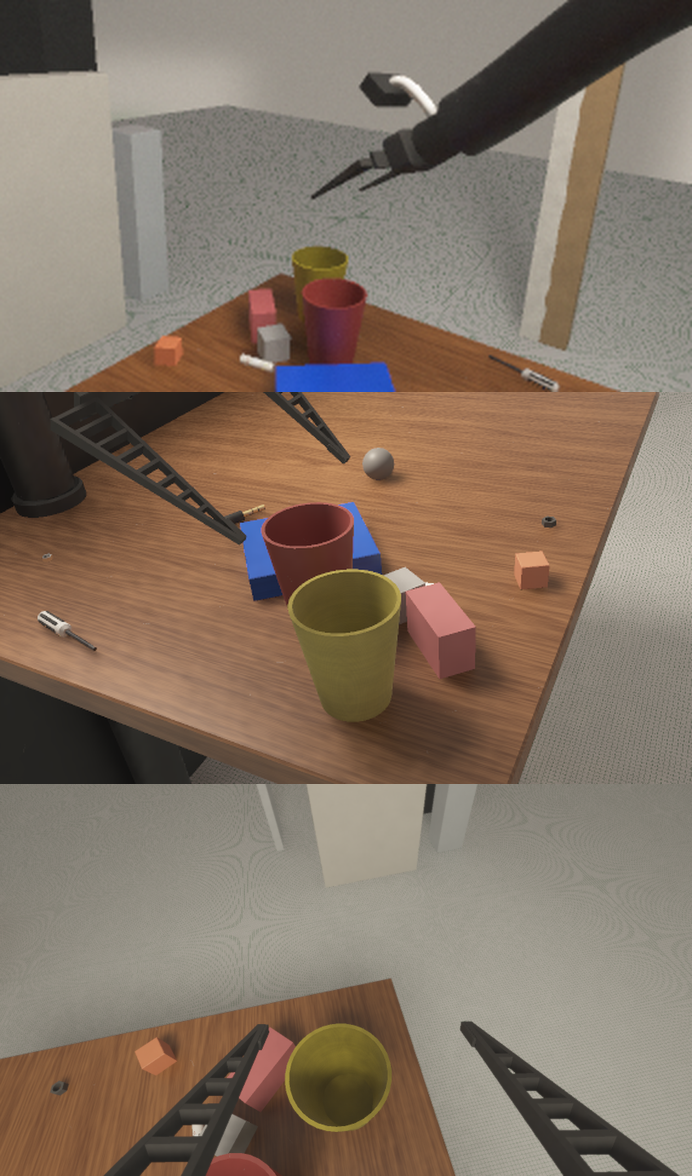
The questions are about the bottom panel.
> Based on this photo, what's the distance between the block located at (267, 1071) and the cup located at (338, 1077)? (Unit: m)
0.073m.
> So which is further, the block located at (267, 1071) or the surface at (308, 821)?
The surface at (308, 821).
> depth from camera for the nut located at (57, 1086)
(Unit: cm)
33.4cm.
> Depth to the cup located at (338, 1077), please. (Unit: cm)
31.1cm.
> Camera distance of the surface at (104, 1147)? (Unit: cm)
29.8cm.
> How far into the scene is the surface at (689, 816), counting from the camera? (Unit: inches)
61.7in.
